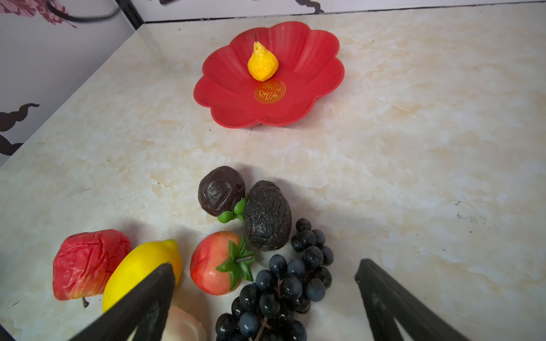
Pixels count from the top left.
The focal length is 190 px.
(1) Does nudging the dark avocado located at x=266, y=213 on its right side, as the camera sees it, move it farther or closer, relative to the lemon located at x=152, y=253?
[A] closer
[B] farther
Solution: [A] closer
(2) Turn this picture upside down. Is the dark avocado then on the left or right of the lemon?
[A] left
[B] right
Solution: [A] left
